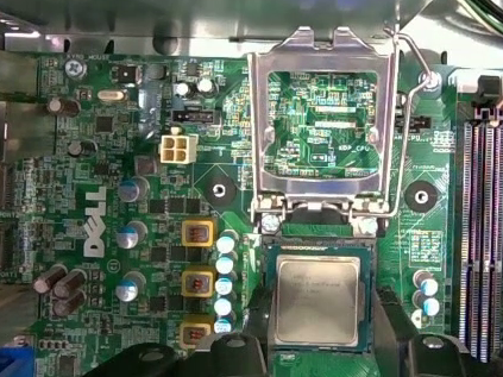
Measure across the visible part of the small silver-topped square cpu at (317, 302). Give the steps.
Physical size: about 3.2 cm
Opposite edges: (317, 345), (318, 256)
Size in pixels = sqrt((318 - 317)^2 + (345 - 256)^2) = 89 px
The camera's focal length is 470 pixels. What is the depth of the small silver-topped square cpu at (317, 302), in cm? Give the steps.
Distance = focal length * physical size / size in pixels = 470 * 3.2 / 89 = 16.9 cm
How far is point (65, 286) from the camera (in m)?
0.165
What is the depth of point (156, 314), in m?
0.175
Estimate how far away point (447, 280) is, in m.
0.175
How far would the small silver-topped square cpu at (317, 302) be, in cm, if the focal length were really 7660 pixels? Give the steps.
Distance = focal length * physical size / size in pixels = 7660 * 3.2 / 89 = 275.4 cm
